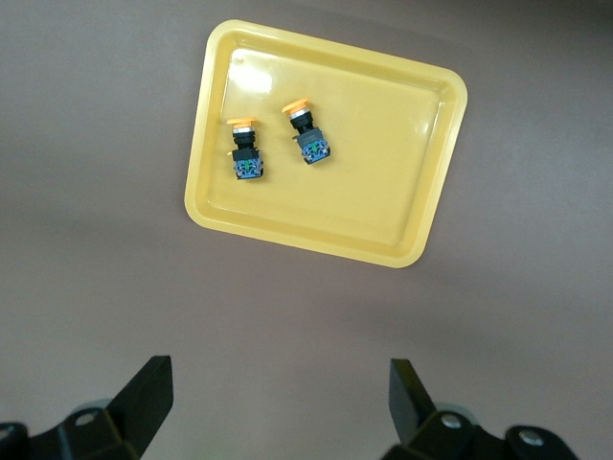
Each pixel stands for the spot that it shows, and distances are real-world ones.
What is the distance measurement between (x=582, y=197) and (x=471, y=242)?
16.5 cm

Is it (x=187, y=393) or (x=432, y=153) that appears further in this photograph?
(x=187, y=393)

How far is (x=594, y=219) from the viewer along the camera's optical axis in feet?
1.722

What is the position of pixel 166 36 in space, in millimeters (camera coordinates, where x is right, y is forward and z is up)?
(-186, 479, 254)

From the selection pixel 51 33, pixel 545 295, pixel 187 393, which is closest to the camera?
pixel 51 33

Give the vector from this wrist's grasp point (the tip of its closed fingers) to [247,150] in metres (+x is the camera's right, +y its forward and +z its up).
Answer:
(-0.069, 0.319, 0.165)

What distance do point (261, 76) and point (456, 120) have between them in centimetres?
25.9

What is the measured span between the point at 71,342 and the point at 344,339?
1.401ft

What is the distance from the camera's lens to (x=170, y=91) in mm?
494

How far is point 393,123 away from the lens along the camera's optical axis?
49.9 centimetres

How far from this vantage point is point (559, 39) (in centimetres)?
47.4

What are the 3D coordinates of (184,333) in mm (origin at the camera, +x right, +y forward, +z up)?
(-192, 570, -156)

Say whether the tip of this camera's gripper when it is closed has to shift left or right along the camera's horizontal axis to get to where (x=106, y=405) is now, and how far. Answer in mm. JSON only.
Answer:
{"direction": "left", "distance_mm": 52}

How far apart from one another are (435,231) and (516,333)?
210mm

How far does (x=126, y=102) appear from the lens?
0.497 meters

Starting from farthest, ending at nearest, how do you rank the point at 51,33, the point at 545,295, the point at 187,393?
the point at 187,393 > the point at 545,295 > the point at 51,33

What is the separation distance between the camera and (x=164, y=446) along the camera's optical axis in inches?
24.22

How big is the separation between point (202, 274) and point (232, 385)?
0.622 feet

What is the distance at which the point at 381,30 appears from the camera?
474 millimetres

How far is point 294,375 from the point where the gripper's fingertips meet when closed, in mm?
451

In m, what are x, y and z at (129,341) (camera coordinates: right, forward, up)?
(-0.279, 0.574, -0.172)

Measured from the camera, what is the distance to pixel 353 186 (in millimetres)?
519

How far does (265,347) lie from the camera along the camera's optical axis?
57.3 cm

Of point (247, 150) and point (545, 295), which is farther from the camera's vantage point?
point (545, 295)

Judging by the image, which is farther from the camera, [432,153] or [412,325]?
[412,325]

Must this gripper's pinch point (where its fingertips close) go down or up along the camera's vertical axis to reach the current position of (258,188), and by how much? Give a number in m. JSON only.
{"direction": "up", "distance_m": 0.120}

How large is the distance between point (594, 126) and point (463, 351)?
0.366 m
